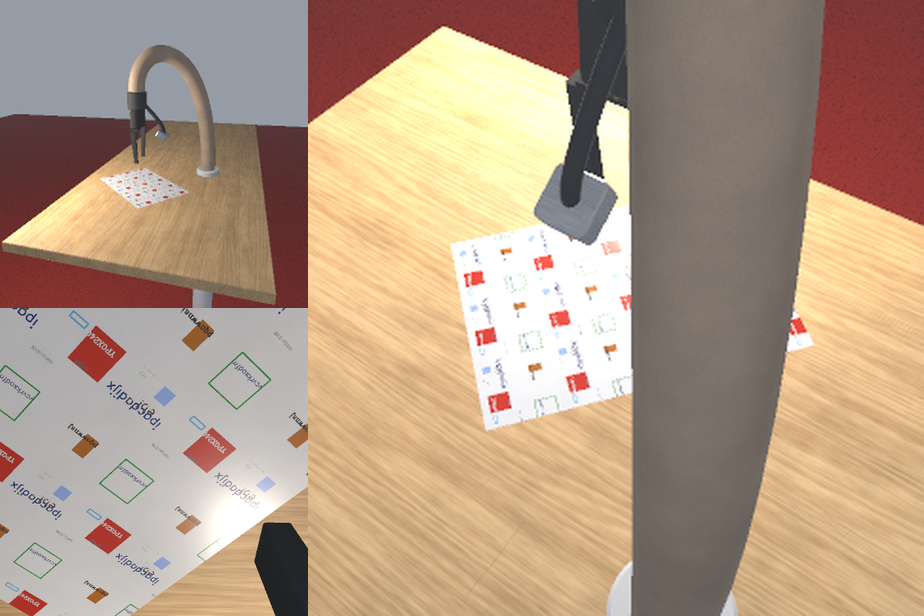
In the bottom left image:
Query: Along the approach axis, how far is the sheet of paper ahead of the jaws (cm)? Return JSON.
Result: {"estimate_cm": 9.4}
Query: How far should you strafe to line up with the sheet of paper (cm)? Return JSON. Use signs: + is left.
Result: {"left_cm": 0.6}
